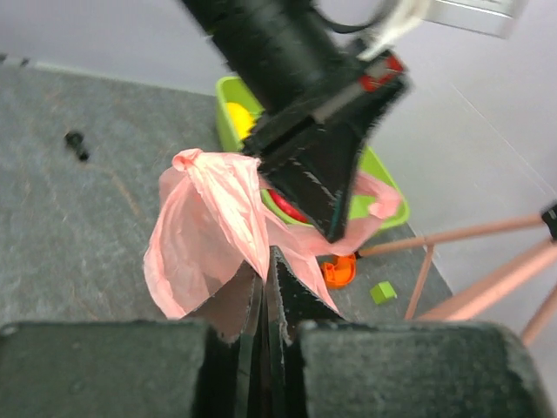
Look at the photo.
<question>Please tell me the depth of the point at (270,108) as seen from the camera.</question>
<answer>Around 0.213 m.</answer>
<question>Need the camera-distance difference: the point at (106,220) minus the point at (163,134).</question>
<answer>That's about -0.148 m.</answer>
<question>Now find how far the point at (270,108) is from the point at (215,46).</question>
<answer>Somewhere around 0.044 m.</answer>
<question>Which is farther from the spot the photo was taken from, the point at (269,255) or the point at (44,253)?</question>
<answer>Probably the point at (44,253).</answer>
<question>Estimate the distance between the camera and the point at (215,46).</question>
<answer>It's roughly 0.203 m from the lens.</answer>
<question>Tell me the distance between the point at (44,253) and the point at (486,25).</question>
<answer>0.437 m or so.</answer>
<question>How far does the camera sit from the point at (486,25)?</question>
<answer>Depth: 0.182 m.</answer>
